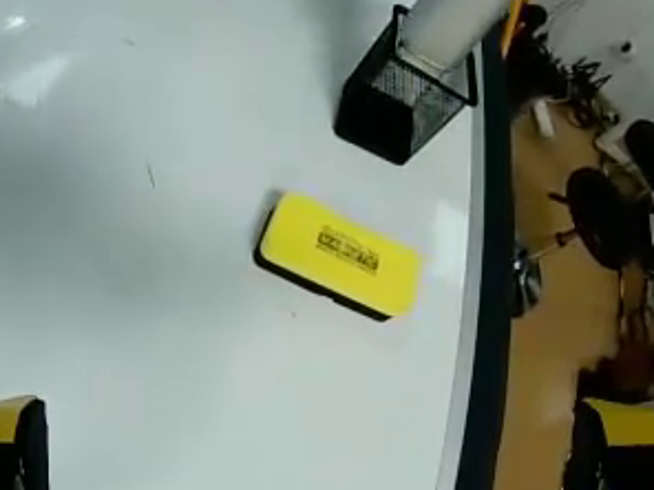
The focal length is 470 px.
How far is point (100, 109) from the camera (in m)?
0.307
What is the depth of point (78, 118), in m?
0.297
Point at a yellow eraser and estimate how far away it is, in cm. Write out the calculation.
Location: (321, 250)
Edge pixels: (268, 223), (415, 296)
Size in pixels = √((415 − 268)² + (296 − 223)²) = 164 px
Physical size ≈ 11.4 cm
Depth = focal length × physical size ÷ size in pixels = 470 × 11.4 ÷ 164 = 32.7 cm
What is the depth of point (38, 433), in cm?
7.5
